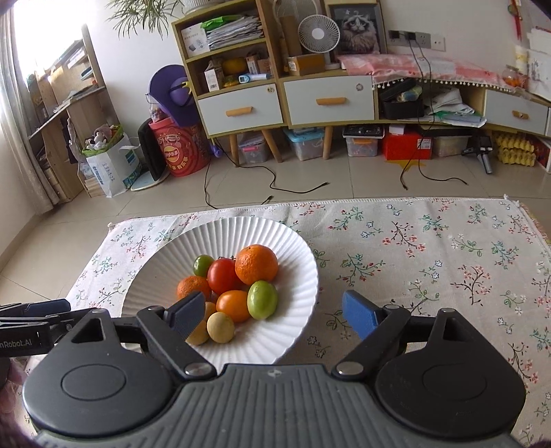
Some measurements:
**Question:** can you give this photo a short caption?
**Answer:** gripper reaching toward a bowl of colorful produce

**Question:** Is the red tomato at pixel [224, 275] farther from the camera than the drawer cabinet at pixel [283, 100], or is it the other way around?
**Answer:** the drawer cabinet

**Question:** Compute the depth of the white ribbed bowl at pixel [296, 276] in camera coordinates.
**Answer:** 235 mm

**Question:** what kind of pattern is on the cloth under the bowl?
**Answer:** it has a small floral print on a pale background.

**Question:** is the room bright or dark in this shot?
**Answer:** it's bright, with daylight coming in from the left.

**Question:** Which has the larger distance to the camera, the floral tablecloth at pixel [431, 262] or the spot at [315, 340]?
**Answer:** the floral tablecloth at pixel [431, 262]

